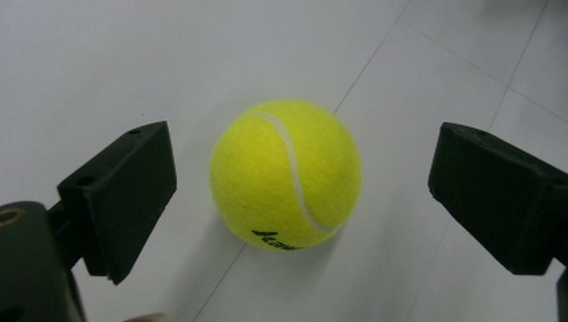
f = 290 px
**Question:** the tennis ball seen at (x=287, y=175) how wide
[A] 3.2 centimeters
[B] 6.0 centimeters
**Answer:** B

**Question:** Compute the depth of the tennis ball seen at (x=287, y=175) in camera coordinates.
[A] 10.1 centimeters
[B] 6.9 centimeters
**Answer:** A

